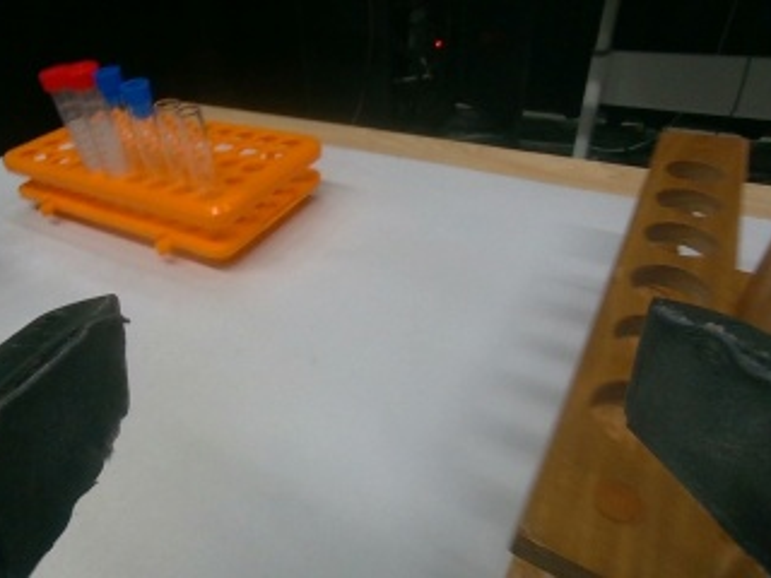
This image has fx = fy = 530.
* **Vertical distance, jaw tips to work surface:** 121 mm
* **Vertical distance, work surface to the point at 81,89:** 110 mm
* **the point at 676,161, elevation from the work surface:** 85 mm
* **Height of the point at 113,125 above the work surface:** 85 mm
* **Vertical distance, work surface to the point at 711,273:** 86 mm
